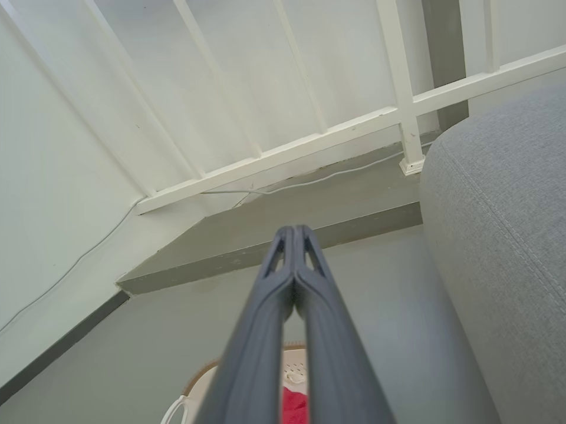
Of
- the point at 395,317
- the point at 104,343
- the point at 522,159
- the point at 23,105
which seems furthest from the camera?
the point at 104,343

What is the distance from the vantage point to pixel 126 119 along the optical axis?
876mm

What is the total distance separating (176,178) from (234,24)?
51.4 centimetres

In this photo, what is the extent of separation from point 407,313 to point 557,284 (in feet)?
1.261

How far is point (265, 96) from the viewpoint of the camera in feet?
3.093

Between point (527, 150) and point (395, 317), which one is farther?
point (395, 317)

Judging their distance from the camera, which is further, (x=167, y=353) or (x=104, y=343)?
(x=104, y=343)

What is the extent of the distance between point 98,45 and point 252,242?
0.695 metres

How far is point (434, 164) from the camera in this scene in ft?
1.302

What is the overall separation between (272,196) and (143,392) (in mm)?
646

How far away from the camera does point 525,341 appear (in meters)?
0.212

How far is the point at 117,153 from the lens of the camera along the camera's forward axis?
85.2 cm

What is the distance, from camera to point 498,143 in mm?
315

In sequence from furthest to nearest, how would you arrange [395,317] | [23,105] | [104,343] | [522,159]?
[104,343] → [23,105] → [395,317] → [522,159]

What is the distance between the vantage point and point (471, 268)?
291 mm

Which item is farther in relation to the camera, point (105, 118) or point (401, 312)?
point (105, 118)

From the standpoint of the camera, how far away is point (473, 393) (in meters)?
0.408

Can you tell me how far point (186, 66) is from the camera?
0.908 m

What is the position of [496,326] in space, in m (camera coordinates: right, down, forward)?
(0.192, 0.103, 0.253)

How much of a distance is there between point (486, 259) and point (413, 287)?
0.348m

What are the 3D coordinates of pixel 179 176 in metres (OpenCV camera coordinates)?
(-0.357, -0.123, 1.010)

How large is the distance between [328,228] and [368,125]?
0.278 metres

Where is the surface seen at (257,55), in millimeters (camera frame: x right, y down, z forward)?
(-75, -475, 872)
